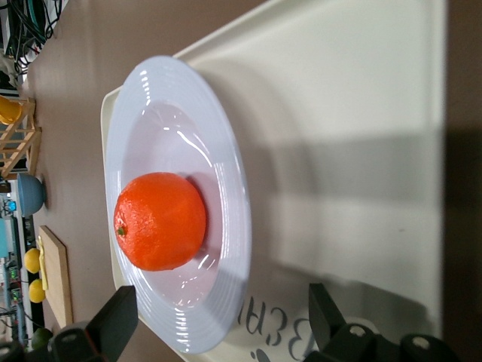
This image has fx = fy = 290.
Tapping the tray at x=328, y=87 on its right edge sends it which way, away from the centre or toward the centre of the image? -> toward the centre
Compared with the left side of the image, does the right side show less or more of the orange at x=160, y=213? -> less
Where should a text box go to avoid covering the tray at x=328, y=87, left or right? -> left
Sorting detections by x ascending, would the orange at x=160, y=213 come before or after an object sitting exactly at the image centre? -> before
